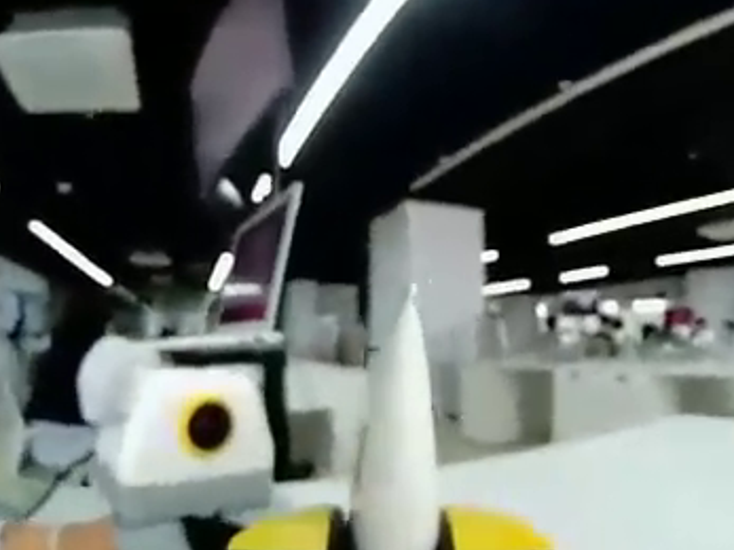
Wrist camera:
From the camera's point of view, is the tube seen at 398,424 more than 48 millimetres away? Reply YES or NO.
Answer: YES
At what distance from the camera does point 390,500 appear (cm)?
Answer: Roughly 8.5 centimetres.
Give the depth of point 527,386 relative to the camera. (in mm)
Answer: It's roughly 3517 millimetres from the lens.
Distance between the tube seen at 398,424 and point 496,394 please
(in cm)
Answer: Around 393.6 centimetres, point to point.
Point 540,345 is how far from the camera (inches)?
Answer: I'd estimate 192.9 inches.
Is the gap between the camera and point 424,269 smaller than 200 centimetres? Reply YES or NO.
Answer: NO
